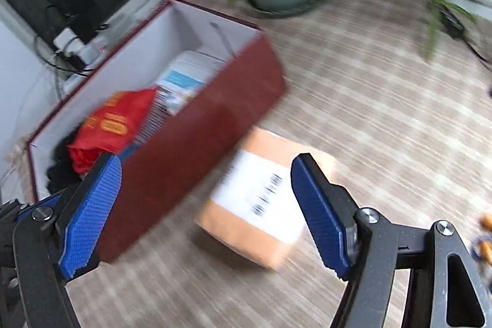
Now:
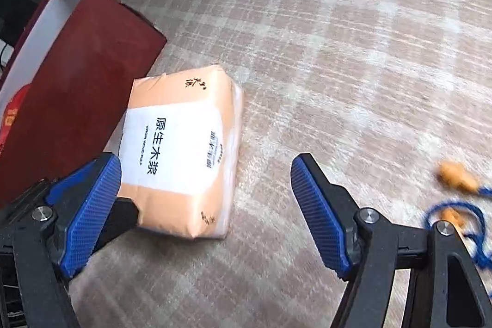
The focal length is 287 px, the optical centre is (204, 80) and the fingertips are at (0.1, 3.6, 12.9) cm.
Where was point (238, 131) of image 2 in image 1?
[359, 179]
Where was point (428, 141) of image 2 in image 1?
[476, 199]
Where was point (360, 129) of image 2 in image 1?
[439, 187]
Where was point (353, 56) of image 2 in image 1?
[440, 139]
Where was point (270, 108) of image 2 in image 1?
[382, 166]
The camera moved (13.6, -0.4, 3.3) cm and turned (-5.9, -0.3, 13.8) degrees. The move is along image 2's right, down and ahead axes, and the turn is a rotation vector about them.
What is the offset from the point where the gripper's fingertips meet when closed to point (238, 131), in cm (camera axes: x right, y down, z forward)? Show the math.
Match in image 1: (359, 179)
Lens distortion: too large to triangulate
Estimated depth ≈ 18.8 cm
Right of the camera = (x − centre x) × depth / focal length = (238 − 204) × 18.8 / 287 = 2.2 cm
Down from the camera = (y − centre y) × depth / focal length = (131 − 80) × 18.8 / 287 = 3.3 cm
Offset = (right, down, depth) − fingertips = (2.2, 3.3, 18.8) − (0.1, 3.6, 12.9) = (2.1, -0.3, 5.9) cm
Between the fingers? no
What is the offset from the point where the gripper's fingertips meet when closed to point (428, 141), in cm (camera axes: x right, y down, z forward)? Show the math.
Match in image 1: (476, 199)
Lens distortion: too large to triangulate
Estimated depth ≈ 11.9 cm
Right of the camera ≈ 12.3 cm
Down from the camera ≈ 3.3 cm
Offset = (right, down, depth) − fingertips = (12.3, 3.3, 11.9) − (0.1, 3.6, 12.9) = (12.2, -0.3, -1.0) cm
Between the fingers? no
